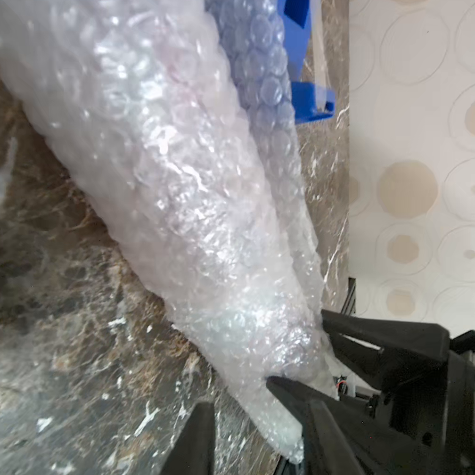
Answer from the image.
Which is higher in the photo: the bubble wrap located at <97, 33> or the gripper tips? the bubble wrap located at <97, 33>
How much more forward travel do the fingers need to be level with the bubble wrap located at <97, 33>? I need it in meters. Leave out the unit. 0.019
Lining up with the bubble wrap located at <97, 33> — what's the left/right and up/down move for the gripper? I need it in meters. 0.035 left, then 0.094 up
